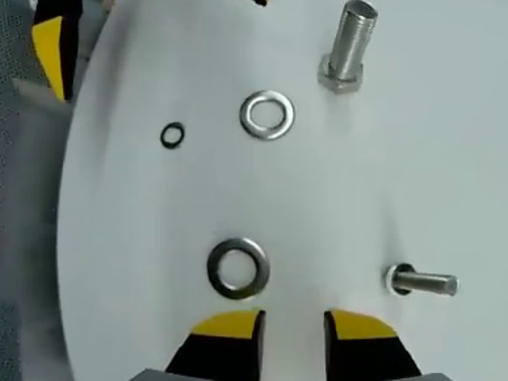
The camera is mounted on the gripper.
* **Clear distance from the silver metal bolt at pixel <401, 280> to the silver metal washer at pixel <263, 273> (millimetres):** 67 millimeters
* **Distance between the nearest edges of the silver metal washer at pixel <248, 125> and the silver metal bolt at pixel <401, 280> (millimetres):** 103 millimeters
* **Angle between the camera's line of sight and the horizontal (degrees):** 76 deg
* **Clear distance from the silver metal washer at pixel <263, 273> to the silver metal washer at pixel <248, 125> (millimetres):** 60 millimeters
